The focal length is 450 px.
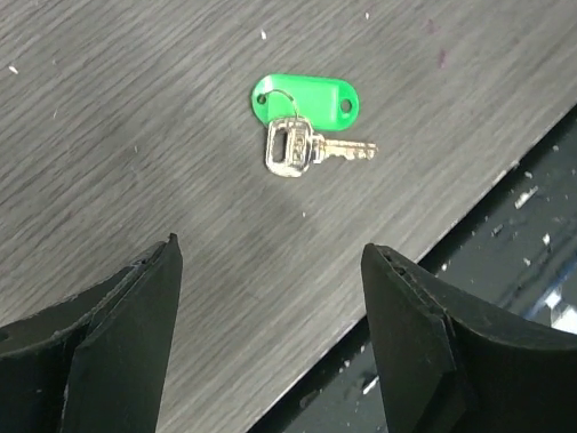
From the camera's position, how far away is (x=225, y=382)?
7.66 inches

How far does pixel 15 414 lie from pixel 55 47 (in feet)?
0.471

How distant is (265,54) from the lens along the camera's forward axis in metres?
0.183

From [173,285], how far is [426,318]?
0.079 metres

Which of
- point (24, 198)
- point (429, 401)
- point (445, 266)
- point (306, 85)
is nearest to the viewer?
point (429, 401)

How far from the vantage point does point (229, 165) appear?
0.604ft

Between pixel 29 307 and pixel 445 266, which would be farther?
pixel 445 266

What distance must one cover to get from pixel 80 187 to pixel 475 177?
181 mm

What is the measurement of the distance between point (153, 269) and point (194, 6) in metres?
0.111

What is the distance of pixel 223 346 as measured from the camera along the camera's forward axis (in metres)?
0.192

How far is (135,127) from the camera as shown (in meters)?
0.171

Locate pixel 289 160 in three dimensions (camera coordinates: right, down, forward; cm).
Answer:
(0.0, -2.4, 19.0)

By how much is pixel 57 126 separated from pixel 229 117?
0.064 meters

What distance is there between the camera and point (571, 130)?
24.1cm

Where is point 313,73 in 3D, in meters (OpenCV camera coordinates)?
(0.011, -0.061, 0.191)

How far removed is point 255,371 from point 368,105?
0.421ft

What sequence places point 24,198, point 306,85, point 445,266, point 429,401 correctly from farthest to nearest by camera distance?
point 445,266, point 306,85, point 24,198, point 429,401

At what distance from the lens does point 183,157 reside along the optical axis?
17.8 centimetres

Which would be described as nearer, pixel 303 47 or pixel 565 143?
pixel 303 47

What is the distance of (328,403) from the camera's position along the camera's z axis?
211 millimetres

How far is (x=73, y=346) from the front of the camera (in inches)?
2.85

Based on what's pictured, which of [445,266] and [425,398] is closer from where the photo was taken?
[425,398]

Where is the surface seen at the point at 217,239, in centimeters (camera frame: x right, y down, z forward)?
(-2.9, 0.9, 18.6)
